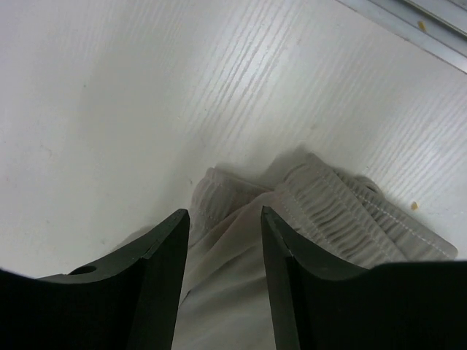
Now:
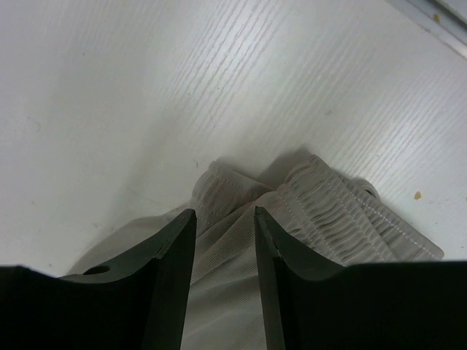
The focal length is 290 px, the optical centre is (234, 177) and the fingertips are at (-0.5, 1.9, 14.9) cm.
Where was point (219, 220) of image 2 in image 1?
[216, 224]
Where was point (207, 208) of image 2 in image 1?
[204, 214]
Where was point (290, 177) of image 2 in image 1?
[287, 177]
